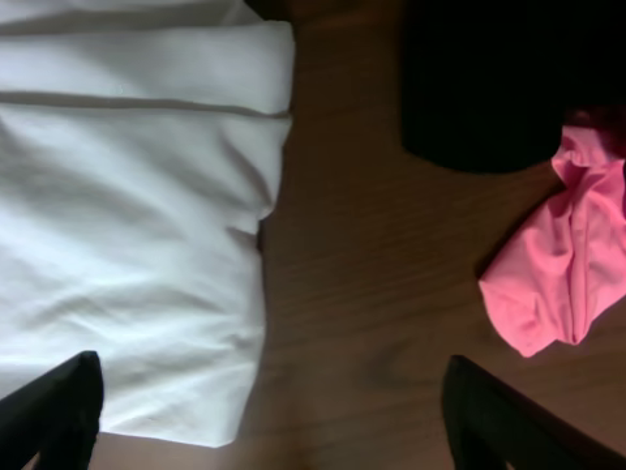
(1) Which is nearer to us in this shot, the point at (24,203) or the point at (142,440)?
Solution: The point at (24,203).
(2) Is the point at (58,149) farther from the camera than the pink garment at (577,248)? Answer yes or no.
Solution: No.
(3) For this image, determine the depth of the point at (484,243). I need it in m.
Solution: 0.259 m.
